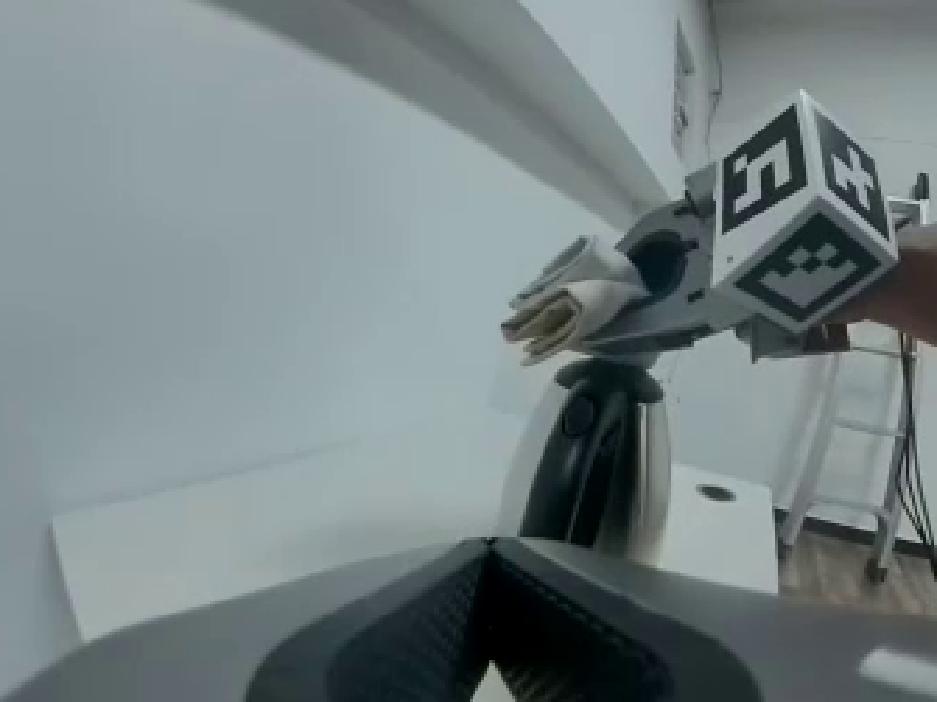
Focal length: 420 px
[request] Before I do anything, I need to know how wide the cloth at (591, 281) is. Roughly is fine.
[reply] 5 cm
[request] Which has more distance from the camera: the ladder or the cloth at (591, 281)?
[reply] The ladder
[request] Give the depth of the kettle relative to the camera. Roughly is fine.
[reply] 25 cm
[request] How long does the cloth at (591, 281) measure from end to end? Roughly is fine.
[reply] 9 cm
